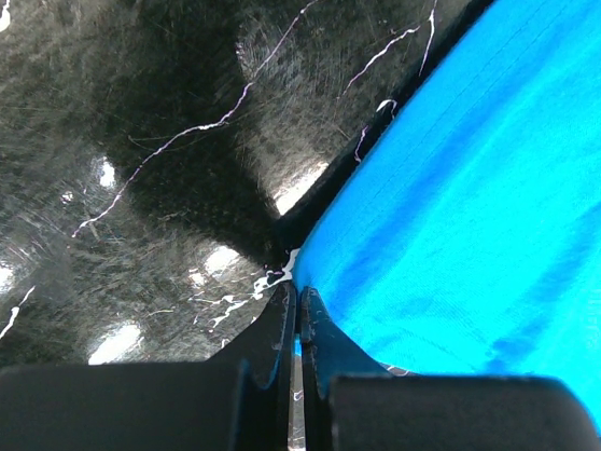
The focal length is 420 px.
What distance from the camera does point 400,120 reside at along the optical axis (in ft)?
0.429

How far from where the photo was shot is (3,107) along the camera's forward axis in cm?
9.8

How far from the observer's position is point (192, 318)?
6.14 inches

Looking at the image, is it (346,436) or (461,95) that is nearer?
(346,436)

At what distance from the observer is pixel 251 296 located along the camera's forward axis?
0.518ft

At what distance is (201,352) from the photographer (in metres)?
0.168

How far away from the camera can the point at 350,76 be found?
12.0 centimetres

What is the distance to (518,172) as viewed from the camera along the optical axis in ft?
0.523

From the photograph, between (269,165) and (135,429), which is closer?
(135,429)

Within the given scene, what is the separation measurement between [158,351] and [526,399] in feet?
0.496

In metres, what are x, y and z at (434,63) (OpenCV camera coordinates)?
(0.040, -0.048, 0.126)

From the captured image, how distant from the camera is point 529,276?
0.200m

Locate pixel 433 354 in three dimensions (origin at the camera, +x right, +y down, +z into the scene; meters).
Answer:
(0.067, 0.065, 0.208)

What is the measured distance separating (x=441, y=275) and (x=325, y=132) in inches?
3.48

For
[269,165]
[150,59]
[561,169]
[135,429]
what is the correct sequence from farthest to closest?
[561,169], [269,165], [150,59], [135,429]

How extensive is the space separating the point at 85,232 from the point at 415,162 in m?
0.105

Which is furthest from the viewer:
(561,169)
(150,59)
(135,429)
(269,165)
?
(561,169)

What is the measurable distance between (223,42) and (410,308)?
0.432 feet

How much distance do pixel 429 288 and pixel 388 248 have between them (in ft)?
0.123

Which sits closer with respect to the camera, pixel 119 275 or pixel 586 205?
pixel 119 275

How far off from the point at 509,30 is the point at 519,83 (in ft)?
0.061

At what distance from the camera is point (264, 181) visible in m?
0.131

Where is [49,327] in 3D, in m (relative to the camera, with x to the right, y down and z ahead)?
(-0.084, 0.034, 0.138)
